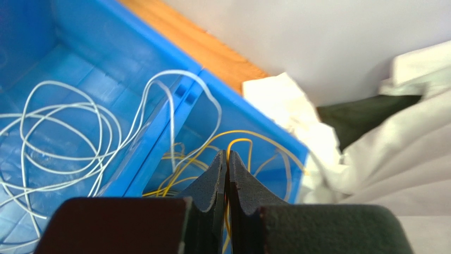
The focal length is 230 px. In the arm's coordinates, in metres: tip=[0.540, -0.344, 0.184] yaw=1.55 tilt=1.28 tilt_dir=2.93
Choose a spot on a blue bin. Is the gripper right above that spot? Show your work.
Blue bin: at (77, 42)
Where the gripper would land: (159, 182)
Offset right in the picture ≈ -0.112 m
Offset up in the picture ≈ 0.136 m
Picture right, in the arm's axes = (cos(yaw), sin(yaw)) = (cos(1.55), sin(1.55)) = (0.021, 1.000)
Picture up, in the arm's axes = (-sin(yaw), cos(yaw)) = (-1.000, 0.021)
Move = offset right · picture right + offset up · picture up = -0.112 · (0.021, 1.000) + 0.136 · (-1.000, 0.021) = (-0.138, -0.109) m
Goal = tip + move = (0.540, -0.344) + (-0.138, -0.109) = (0.402, -0.453) m
Length of the move = √((-0.138)² + (-0.109)²) = 0.176 m
Lined up (within 0.02 m)? 0.176 ≥ 0.02, so no
